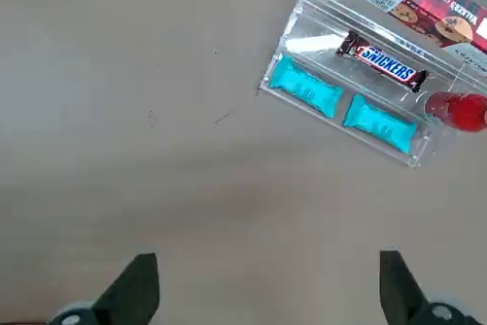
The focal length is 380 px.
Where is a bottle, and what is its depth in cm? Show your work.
Pixel: (465, 112)
Opposite edges: (469, 130), (472, 93)
Apparent size = √((472 − 469)² + (130 − 93)²) = 37 px
Real size ≈ 4.8 cm
Distance from the camera = focal length × real size / apparent size = 380 × 4.8 / 37 = 49.3 cm
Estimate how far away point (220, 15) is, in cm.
65.4
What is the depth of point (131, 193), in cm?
68.1
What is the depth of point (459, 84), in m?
0.569
